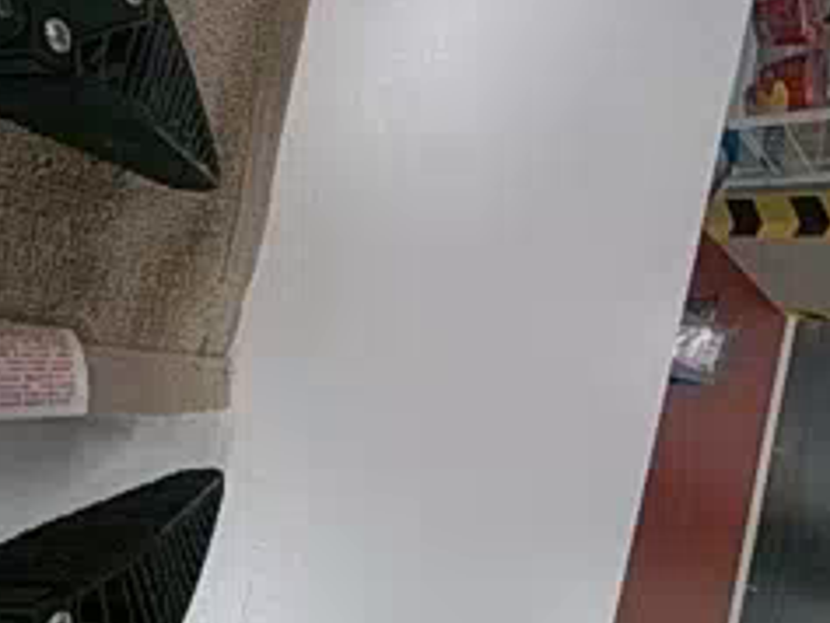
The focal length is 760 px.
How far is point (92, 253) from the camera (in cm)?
18.2
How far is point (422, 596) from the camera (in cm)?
28.4
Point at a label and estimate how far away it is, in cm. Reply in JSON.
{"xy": [8, 372], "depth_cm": 15.8}
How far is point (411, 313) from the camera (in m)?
0.271
